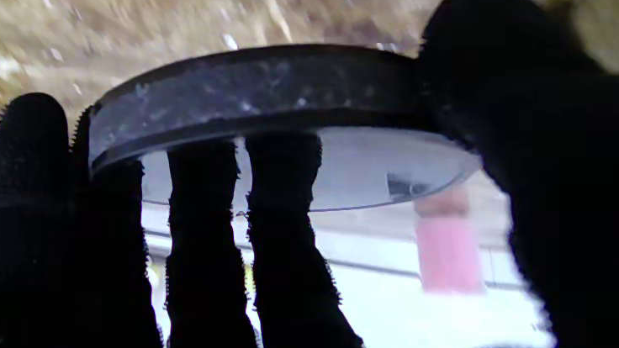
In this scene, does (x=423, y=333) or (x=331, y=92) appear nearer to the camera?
(x=331, y=92)

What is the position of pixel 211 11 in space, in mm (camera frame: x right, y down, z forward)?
(-35, -59, 158)

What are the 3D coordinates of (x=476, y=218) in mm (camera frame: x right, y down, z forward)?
(170, 45, 530)

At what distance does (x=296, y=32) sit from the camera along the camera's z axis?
174 millimetres

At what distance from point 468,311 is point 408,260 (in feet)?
0.514

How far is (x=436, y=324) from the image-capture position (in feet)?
2.959

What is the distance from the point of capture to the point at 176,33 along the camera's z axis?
0.558ft

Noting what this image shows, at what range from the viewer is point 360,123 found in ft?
0.270

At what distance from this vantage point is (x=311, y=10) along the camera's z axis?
0.162 meters

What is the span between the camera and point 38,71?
0.642ft

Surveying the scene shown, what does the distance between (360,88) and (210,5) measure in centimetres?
9.6

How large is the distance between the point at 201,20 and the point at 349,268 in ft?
2.343

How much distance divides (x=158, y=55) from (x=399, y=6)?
9.8cm

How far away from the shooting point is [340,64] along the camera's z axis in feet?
0.270

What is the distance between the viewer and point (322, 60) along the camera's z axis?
0.081m

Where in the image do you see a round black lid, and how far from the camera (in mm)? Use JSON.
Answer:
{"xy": [261, 92], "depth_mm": 79}

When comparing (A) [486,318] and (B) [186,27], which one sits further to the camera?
(A) [486,318]
